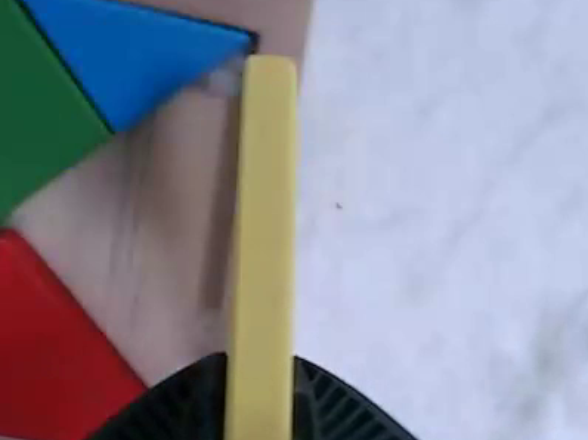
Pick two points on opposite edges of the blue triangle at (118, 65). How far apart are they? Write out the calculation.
Actual size ≈ 2.5 cm
Opposite edges: (106, 121), (133, 4)
Apparent size = sqrt((133 - 106)^2 + (121 - 4)^2) = 120 px
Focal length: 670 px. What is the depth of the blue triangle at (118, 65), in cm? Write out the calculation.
Distance from the camera = focal length * actual size / apparent size = 670 * 2.5 / 120 = 14.0 cm
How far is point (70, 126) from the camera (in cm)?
14.9
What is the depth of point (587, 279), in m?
0.165
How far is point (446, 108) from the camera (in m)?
0.156
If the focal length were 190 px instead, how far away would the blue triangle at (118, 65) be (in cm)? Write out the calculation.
Distance from the camera = focal length * actual size / apparent size = 190 * 2.5 / 120 = 4.0 cm
